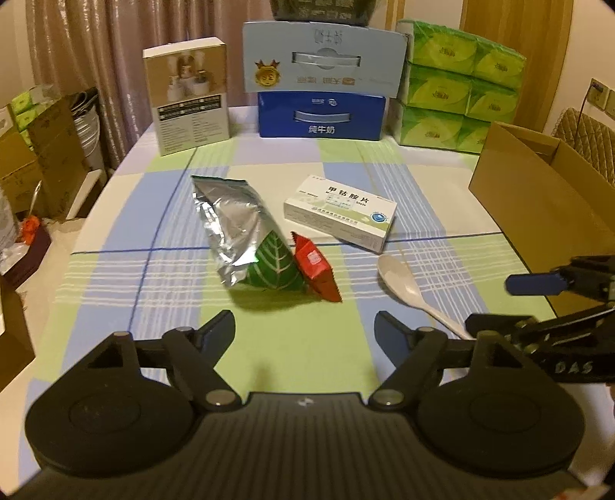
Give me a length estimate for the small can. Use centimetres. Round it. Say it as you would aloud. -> not in frame
Find the small red foil packet and give the pixel. -> <317, 271>
